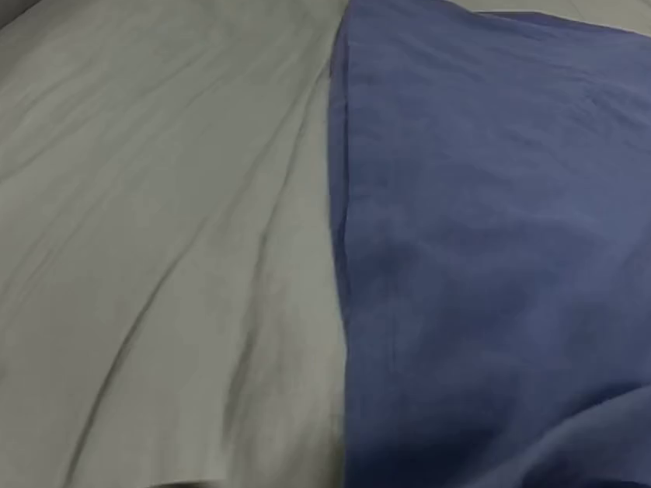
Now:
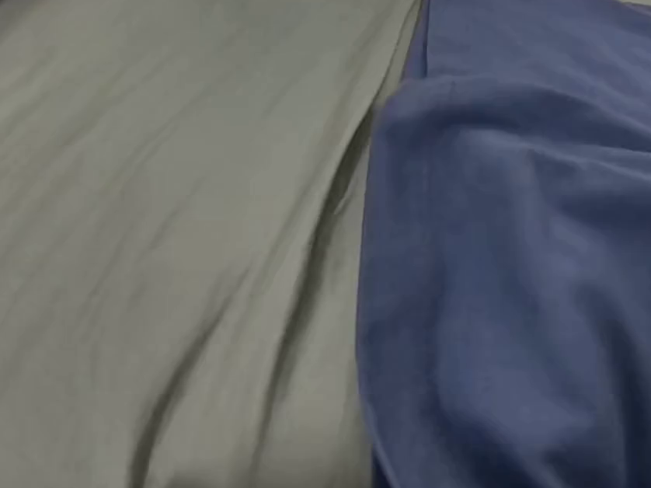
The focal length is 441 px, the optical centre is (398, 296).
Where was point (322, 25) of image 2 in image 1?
[288, 37]
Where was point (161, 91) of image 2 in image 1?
[200, 71]
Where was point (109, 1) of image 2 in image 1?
[124, 27]
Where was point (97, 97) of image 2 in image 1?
[155, 76]
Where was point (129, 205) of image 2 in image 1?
[205, 115]
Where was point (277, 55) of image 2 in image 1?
[267, 53]
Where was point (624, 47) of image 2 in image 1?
[469, 36]
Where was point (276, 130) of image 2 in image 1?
[278, 83]
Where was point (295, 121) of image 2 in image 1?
[287, 79]
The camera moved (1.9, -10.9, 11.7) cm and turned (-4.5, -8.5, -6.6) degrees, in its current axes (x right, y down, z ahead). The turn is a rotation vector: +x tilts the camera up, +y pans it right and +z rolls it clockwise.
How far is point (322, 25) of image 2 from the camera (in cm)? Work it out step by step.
Match in image 1: (288, 37)
Lens distortion: too large to triangulate
Depth by eye: about 18.0 cm
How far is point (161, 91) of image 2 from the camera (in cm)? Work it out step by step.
Match in image 1: (200, 71)
Lens distortion: too large to triangulate
Depth by eye: about 15.4 cm
